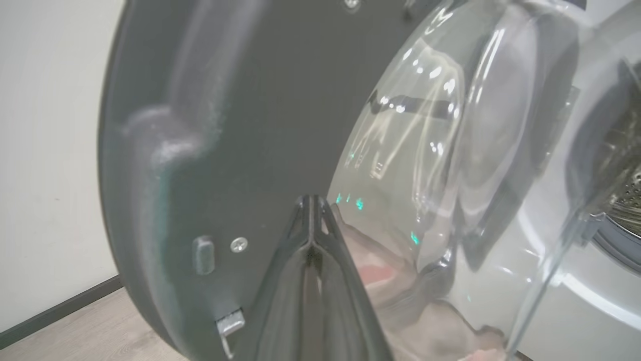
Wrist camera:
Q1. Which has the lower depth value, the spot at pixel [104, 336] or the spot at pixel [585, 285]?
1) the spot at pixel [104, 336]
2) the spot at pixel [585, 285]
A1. 2) the spot at pixel [585, 285]

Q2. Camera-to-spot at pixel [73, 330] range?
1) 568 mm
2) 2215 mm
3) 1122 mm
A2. 1) 568 mm

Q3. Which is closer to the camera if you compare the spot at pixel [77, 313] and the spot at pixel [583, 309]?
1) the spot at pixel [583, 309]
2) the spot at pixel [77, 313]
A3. 1) the spot at pixel [583, 309]

